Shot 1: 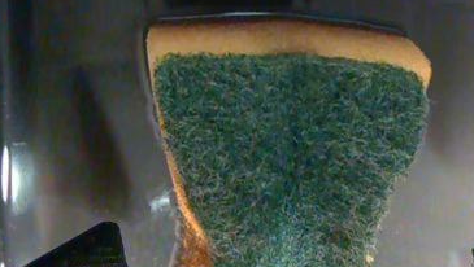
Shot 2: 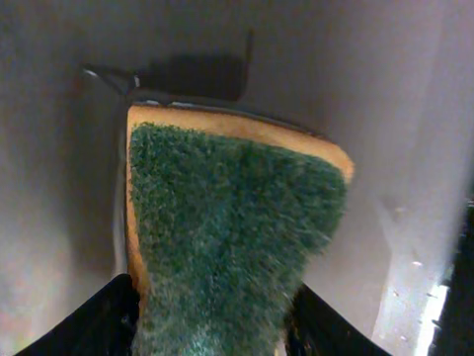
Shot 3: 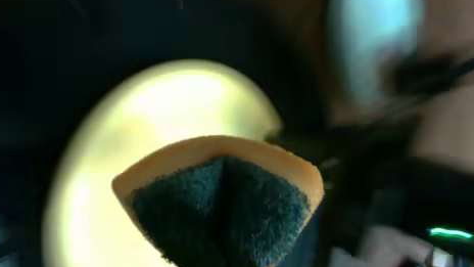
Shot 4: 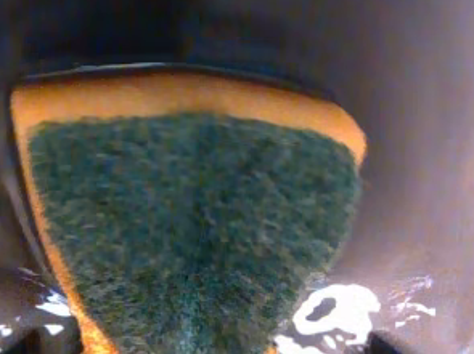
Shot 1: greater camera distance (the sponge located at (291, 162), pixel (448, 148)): Pixel (448, 148).
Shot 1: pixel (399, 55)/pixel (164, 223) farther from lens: Pixel (164, 223).
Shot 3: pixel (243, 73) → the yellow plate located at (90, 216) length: 0.160 meters.
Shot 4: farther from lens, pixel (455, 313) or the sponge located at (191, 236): Pixel (455, 313).
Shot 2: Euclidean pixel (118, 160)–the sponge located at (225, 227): 0.037 meters.
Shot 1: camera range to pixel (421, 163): 0.111 meters.
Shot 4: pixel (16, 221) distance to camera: 0.098 meters.
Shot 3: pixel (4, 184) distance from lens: 0.164 meters.
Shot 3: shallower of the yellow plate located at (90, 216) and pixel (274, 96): The yellow plate located at (90, 216).
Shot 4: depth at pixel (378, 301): 0.124 meters.
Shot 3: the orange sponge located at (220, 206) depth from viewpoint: 0.095 meters.
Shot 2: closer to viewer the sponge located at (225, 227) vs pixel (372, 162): The sponge located at (225, 227).
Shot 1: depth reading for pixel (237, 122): 0.083 meters.
